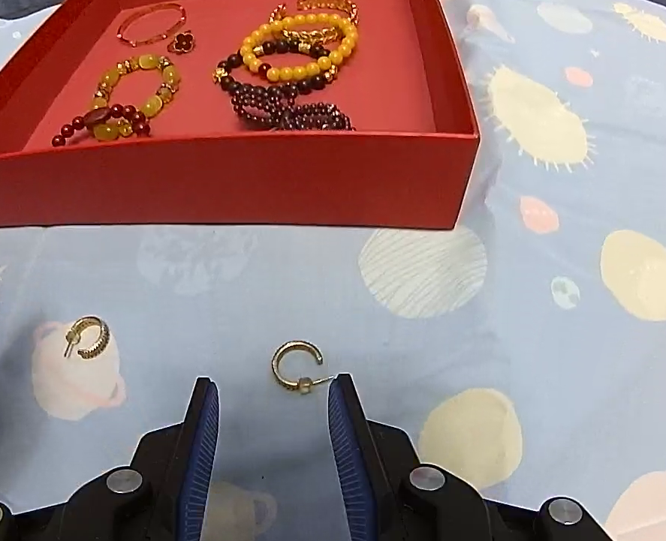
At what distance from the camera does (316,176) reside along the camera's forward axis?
16.0 centimetres

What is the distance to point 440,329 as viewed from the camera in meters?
0.160

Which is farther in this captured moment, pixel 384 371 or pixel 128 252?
pixel 128 252

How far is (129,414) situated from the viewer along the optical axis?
0.146m

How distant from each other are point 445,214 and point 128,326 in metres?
0.128

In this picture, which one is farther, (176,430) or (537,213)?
(537,213)

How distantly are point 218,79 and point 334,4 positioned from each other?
0.360ft

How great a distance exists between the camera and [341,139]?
14.5 centimetres

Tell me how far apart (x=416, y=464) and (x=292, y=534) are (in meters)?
0.063

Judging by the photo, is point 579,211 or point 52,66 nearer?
point 579,211

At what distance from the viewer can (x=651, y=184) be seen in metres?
0.195

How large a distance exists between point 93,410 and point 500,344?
0.484 ft

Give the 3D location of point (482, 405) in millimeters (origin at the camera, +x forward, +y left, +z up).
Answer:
(144, -50, -44)

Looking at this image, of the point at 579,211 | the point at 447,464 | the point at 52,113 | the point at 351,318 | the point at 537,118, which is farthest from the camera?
the point at 52,113

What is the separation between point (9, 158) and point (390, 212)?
15.6 cm

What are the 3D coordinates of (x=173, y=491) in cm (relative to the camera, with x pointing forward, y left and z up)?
(7.5, 2.8, -4.1)

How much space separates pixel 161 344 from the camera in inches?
6.35

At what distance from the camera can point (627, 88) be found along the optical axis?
9.41 inches

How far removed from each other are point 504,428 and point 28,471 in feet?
0.556

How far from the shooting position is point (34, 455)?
0.137 meters

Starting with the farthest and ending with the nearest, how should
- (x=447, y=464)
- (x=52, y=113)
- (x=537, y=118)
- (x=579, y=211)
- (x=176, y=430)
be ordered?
(x=52, y=113) → (x=537, y=118) → (x=579, y=211) → (x=447, y=464) → (x=176, y=430)

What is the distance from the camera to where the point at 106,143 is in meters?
0.148

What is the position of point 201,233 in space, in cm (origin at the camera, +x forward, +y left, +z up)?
(18.7, 5.4, 1.5)
